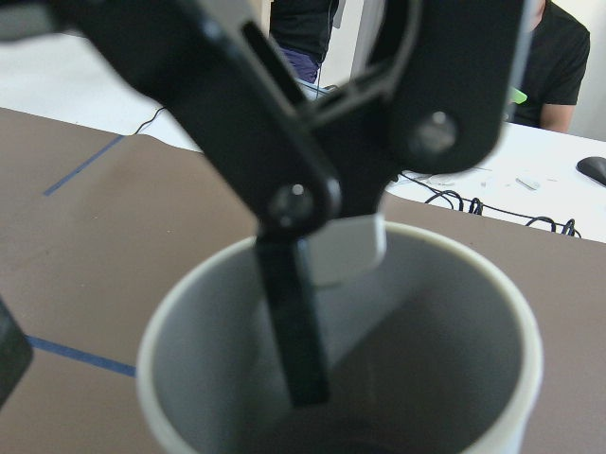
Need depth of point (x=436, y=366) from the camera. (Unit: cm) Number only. 13.4
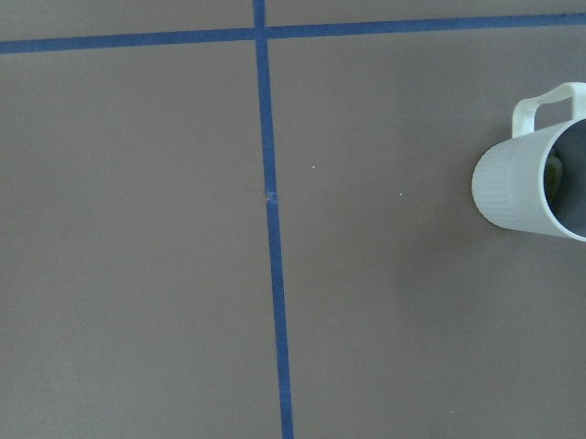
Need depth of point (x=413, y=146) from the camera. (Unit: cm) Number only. 36.2
